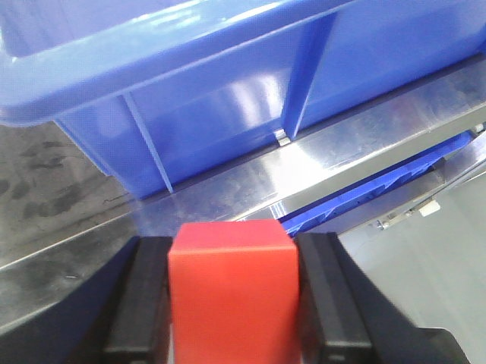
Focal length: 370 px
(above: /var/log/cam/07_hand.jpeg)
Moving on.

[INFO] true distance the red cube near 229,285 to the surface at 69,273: 18.4 centimeters.
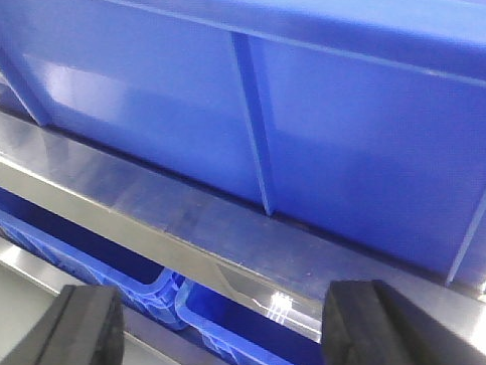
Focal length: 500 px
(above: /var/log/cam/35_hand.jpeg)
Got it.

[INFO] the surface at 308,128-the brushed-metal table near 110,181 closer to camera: The surface at 308,128.
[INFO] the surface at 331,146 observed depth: 23.0 centimeters.
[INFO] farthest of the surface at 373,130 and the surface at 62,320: The surface at 373,130.
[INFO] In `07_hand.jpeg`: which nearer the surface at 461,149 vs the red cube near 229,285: The red cube near 229,285.
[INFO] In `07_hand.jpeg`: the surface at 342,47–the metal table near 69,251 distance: 21.2 centimeters.
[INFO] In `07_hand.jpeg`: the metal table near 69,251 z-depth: 24.9 centimeters.
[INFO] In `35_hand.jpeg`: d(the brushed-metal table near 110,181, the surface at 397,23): 22.7 centimeters.
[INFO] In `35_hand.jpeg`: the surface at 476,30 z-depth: 14.7 centimeters.
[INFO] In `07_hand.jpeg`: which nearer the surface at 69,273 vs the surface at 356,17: The surface at 356,17.
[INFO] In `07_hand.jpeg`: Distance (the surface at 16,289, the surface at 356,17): 25.6 centimeters.
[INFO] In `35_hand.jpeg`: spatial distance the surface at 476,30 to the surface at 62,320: 13.4 centimeters.
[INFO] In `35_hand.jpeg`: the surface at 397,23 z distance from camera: 15.4 centimeters.
